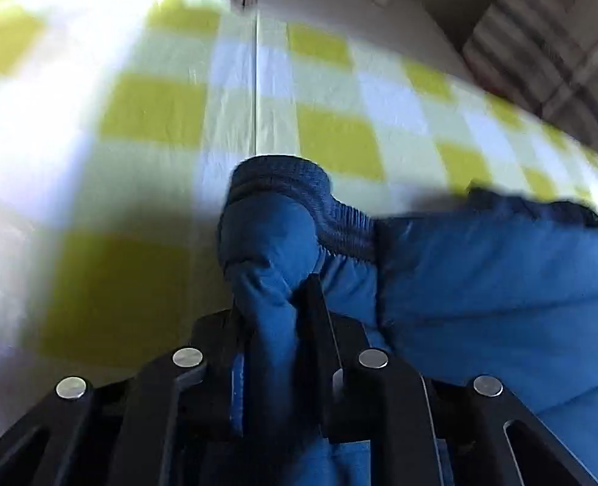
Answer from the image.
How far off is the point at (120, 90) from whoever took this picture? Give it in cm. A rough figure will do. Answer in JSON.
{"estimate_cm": 19}
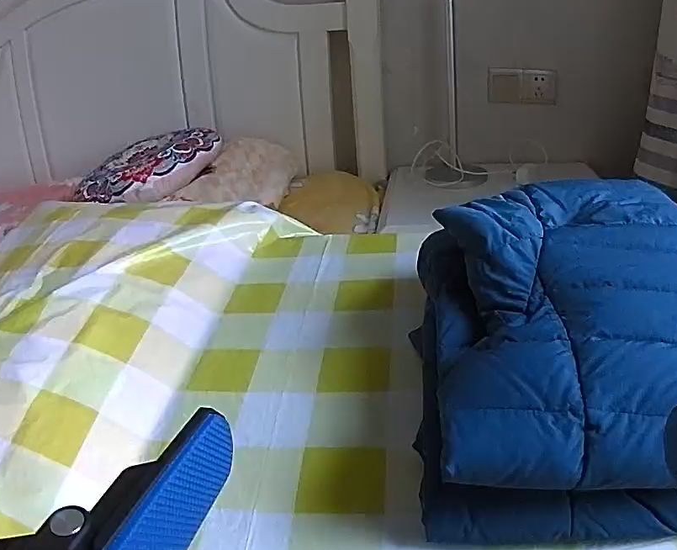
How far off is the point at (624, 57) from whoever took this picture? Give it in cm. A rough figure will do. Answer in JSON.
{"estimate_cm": 109}
